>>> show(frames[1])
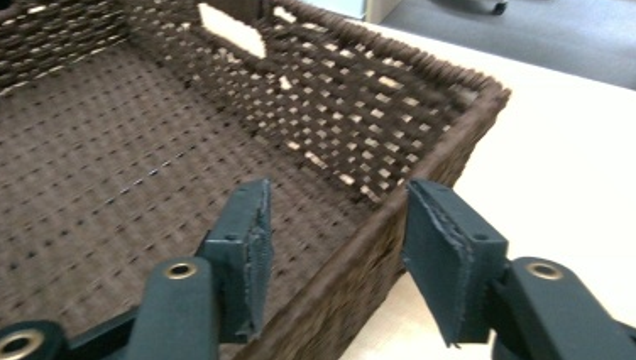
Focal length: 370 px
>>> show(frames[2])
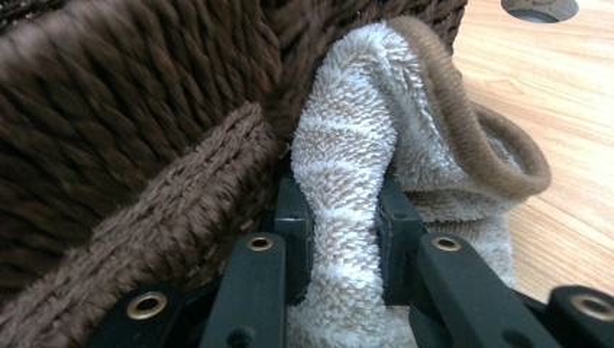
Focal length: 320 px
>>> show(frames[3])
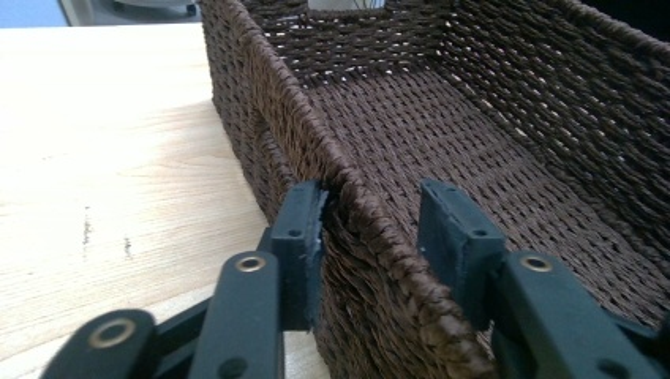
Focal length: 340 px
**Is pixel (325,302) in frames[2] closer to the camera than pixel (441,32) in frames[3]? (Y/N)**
Y.

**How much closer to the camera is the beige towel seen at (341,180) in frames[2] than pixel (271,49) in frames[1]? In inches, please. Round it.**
7 inches.

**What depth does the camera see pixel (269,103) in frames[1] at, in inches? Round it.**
11 inches.

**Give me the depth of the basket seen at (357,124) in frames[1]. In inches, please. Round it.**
9 inches.

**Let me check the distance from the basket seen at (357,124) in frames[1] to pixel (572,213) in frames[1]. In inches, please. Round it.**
7 inches.

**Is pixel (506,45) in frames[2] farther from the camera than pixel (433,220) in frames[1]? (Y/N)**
Y.

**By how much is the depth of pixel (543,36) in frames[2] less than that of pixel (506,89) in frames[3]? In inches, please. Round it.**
4 inches.

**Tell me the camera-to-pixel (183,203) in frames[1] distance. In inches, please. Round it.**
10 inches.

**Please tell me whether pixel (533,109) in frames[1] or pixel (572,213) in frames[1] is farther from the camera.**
Pixel (533,109) in frames[1].

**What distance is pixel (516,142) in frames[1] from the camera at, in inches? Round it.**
12 inches.

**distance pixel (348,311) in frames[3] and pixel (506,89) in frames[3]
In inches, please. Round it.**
11 inches.

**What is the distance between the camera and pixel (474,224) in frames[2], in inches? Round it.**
4 inches.

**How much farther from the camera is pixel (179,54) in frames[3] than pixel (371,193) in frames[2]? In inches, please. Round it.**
11 inches.

